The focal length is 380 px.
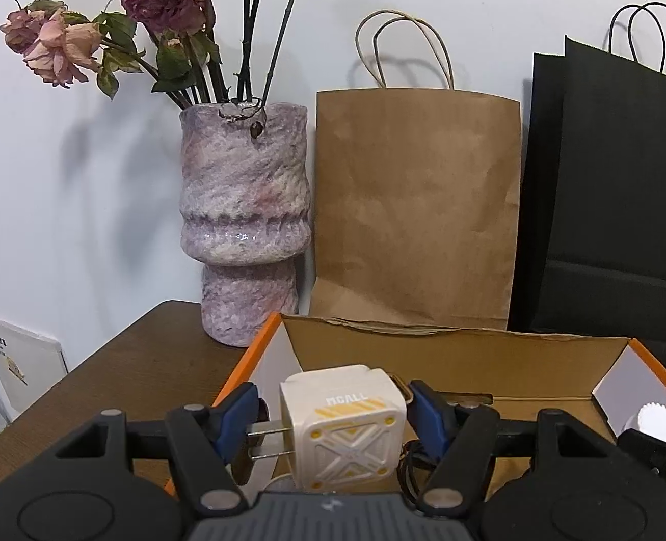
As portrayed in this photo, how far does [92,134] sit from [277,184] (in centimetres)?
37.1

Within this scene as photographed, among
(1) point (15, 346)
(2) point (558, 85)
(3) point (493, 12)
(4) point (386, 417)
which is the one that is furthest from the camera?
(1) point (15, 346)

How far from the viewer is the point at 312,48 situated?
379mm

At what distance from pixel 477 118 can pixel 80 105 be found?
55.9 cm

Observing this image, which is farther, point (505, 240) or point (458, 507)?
point (505, 240)

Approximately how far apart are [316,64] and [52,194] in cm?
49.6

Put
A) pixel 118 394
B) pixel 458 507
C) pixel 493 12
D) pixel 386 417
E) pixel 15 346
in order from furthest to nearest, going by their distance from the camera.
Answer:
pixel 15 346, pixel 493 12, pixel 118 394, pixel 386 417, pixel 458 507

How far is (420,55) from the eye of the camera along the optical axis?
0.359 meters

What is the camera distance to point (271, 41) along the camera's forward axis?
383 millimetres

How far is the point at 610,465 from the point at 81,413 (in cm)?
35.3

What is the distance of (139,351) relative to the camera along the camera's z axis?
36.2 centimetres

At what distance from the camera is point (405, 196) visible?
0.350 meters

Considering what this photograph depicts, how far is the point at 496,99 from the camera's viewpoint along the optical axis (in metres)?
0.312

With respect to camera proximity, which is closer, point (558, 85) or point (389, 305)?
point (558, 85)

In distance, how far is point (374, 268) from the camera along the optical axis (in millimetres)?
375

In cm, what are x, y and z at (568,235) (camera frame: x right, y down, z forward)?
(20.0, -3.3, 28.0)

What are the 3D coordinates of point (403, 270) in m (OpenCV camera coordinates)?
(0.068, 0.000, 0.363)

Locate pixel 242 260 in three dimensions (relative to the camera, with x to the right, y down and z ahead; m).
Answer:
(-0.080, -0.010, 0.334)

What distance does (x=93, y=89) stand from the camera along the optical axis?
44.9 centimetres

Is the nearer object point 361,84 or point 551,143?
point 551,143

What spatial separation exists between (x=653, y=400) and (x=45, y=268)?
0.897m

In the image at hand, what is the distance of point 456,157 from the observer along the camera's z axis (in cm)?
32.9

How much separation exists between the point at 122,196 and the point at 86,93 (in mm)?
187
